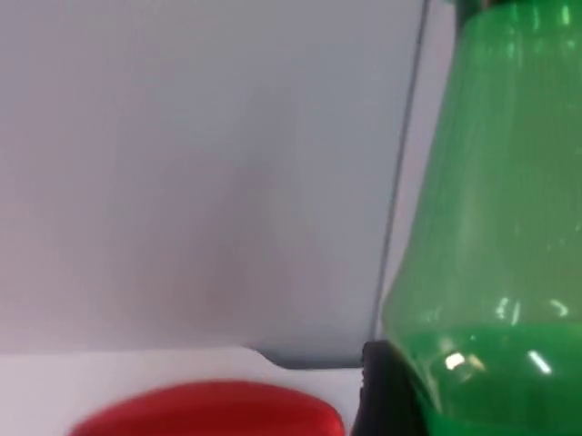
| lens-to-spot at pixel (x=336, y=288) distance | 0.500 m |
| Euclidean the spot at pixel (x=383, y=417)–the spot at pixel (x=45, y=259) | 0.414 m |
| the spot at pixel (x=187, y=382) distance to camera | 0.524 m |
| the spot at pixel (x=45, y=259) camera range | 0.442 m |
